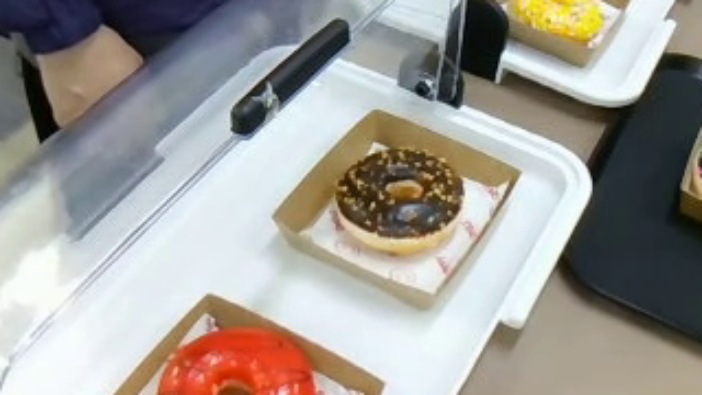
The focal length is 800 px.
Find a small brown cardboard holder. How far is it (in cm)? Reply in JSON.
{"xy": [696, 207], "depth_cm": 60.6}
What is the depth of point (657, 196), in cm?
64.1
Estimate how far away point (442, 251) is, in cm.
56.0
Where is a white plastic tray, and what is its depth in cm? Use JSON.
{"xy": [213, 242], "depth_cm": 55.2}
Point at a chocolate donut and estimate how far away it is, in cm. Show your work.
Pixel: (400, 198)
Endpoints: (336, 201), (461, 201)
Size in pixels = 461 − 336 = 125 px
True size ≈ 9.0 cm
Distance = focal length × true size / size in pixels = 800 × 9.0 / 125 = 57.6 cm
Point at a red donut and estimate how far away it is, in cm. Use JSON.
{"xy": [238, 385], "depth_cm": 45.2}
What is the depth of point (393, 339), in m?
0.513
